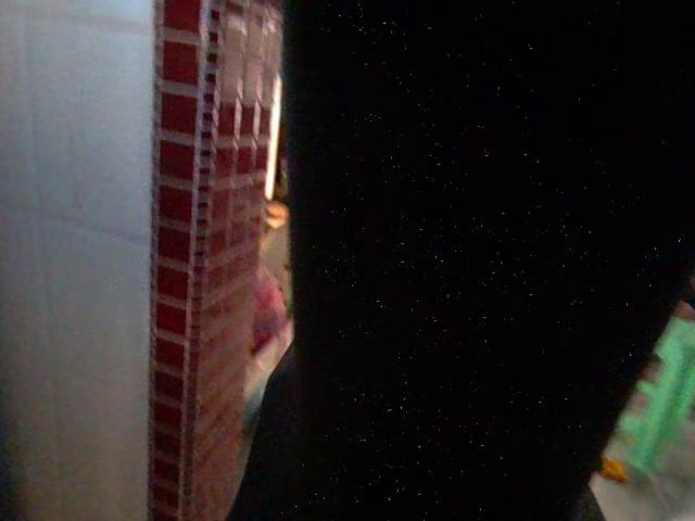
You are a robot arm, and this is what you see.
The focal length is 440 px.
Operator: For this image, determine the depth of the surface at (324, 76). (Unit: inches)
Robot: That's 2.4 inches.
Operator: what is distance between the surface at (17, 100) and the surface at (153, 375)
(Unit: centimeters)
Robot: ~34.3 centimeters
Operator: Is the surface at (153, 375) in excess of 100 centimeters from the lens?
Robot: no
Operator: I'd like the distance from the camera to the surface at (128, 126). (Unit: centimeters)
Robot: It's 45.5 centimeters away.
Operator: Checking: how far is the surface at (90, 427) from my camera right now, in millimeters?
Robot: Depth: 642 millimeters.
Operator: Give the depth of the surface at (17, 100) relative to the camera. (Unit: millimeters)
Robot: The surface at (17, 100) sits about 493 millimeters away.
